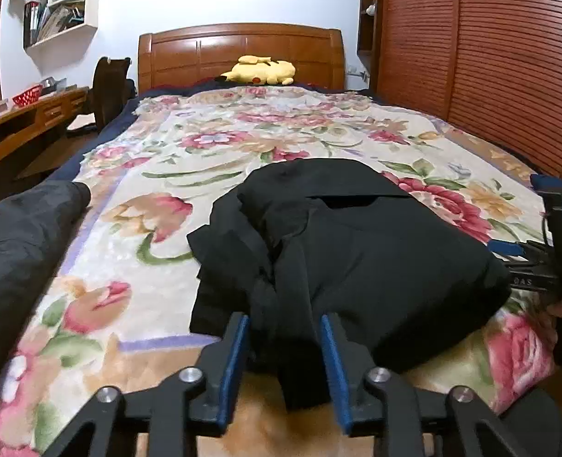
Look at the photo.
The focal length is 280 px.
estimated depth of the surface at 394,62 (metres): 1.436
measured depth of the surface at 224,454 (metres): 0.136
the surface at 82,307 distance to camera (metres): 0.232
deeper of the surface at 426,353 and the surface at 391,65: surface at 391,65
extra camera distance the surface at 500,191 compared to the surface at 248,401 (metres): 0.380
